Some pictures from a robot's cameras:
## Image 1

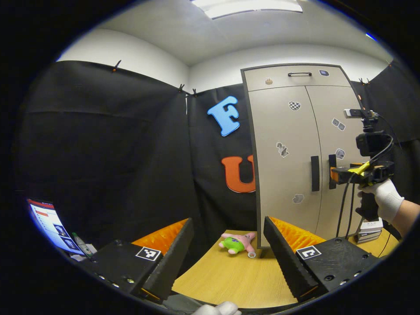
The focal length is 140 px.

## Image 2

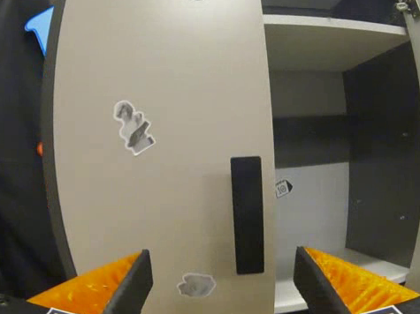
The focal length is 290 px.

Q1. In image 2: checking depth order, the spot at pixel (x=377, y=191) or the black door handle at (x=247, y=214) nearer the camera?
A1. The black door handle at (x=247, y=214)

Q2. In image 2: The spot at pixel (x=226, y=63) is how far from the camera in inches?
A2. ~11.6 inches

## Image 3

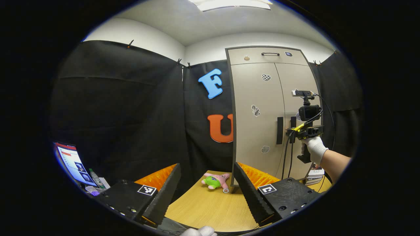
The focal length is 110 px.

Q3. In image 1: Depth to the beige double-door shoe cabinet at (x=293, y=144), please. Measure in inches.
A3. ~17.3 inches

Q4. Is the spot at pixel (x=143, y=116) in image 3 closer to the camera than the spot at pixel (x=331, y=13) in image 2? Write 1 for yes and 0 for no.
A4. 0

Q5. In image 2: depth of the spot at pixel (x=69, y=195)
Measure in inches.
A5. ~11.8 inches

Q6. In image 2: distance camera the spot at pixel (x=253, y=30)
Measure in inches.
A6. ~11.5 inches

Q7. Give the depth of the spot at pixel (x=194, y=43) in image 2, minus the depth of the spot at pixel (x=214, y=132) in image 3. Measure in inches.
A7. -28.9 inches

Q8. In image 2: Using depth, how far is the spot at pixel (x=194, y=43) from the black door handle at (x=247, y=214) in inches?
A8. ~8.7 inches

